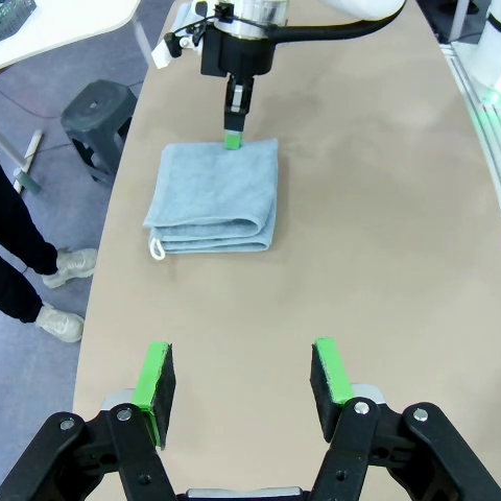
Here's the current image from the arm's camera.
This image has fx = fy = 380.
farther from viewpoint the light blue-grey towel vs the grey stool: The grey stool.
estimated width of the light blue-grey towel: 7.0 in.
